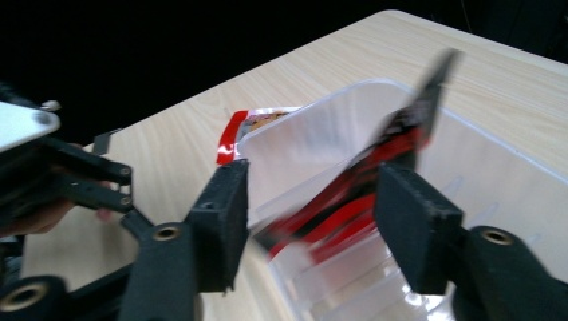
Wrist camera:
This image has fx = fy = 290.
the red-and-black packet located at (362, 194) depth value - 15 cm.
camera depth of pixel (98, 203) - 19 cm.
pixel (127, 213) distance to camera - 20 cm.
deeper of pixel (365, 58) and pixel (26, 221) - Pixel (365, 58).
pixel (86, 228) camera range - 29 cm.
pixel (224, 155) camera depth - 32 cm.
